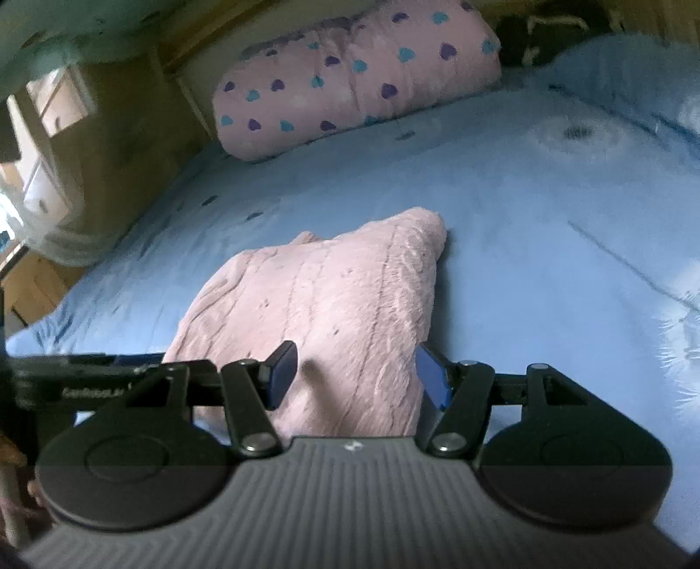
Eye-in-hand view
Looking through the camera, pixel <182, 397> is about 70 mm away.
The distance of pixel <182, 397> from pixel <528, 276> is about 249 mm.
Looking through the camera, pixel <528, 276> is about 237 mm away.
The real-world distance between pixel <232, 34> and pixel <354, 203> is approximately 1302 mm.
